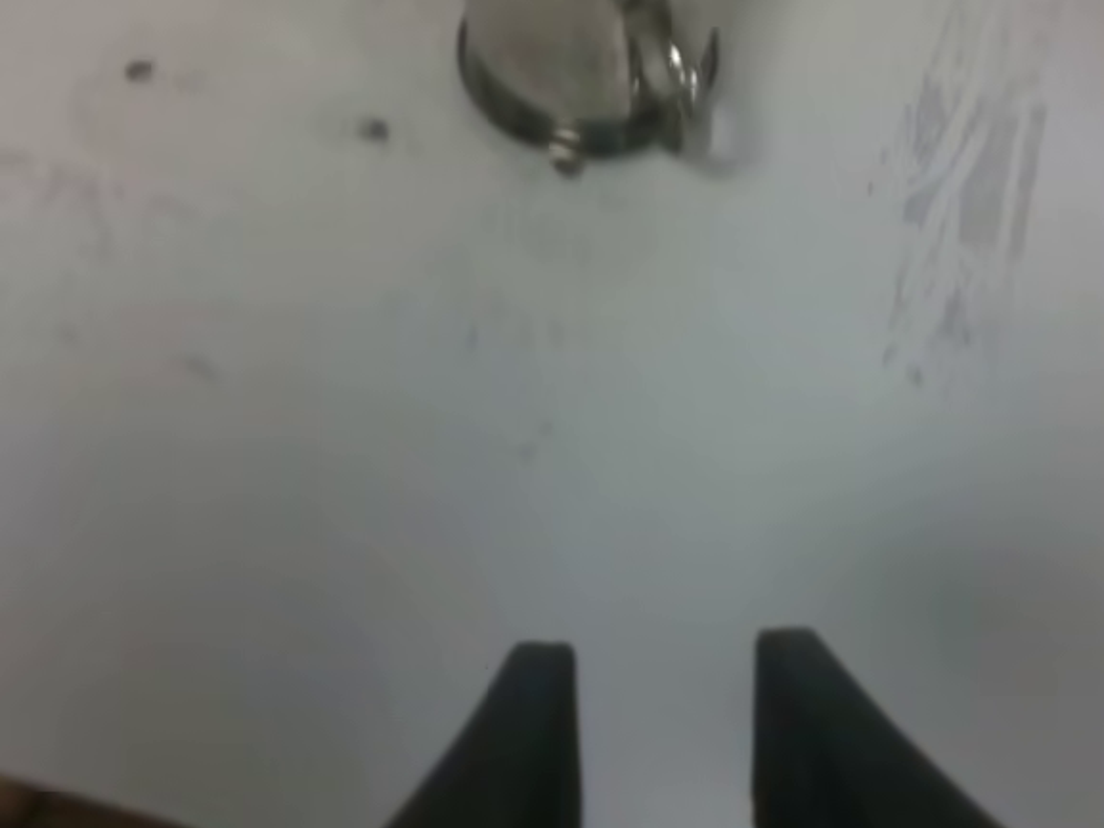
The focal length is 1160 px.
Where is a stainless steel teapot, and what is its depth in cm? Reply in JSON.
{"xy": [586, 54], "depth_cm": 36.6}
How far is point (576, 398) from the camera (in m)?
0.379
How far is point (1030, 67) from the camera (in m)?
0.430
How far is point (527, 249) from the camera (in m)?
0.398
